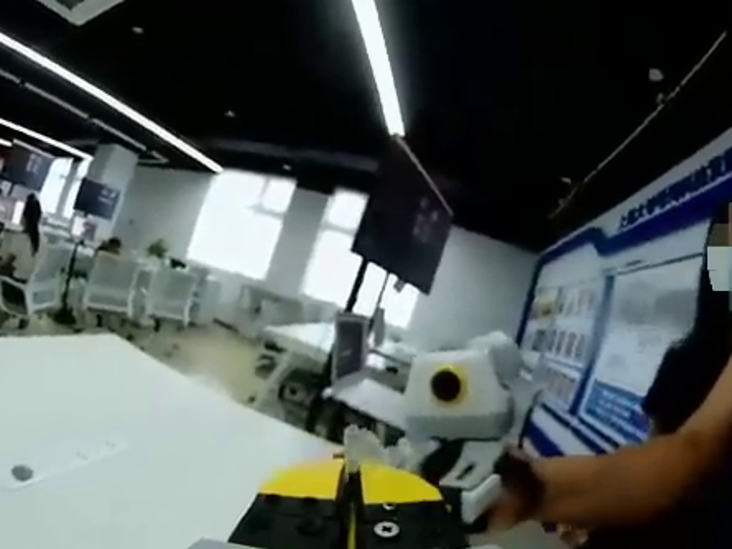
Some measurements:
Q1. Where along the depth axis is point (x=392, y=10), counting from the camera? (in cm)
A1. Close to 160.9 cm.

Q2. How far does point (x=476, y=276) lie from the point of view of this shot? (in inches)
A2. Looks like 174.2 in.

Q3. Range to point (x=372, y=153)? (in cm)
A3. I'd say 391.7 cm.

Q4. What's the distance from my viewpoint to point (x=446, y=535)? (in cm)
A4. Close to 5.9 cm.

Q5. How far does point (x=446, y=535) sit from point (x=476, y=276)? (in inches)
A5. I get 180.9 in.

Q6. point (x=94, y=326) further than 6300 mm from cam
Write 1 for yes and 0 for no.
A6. 0

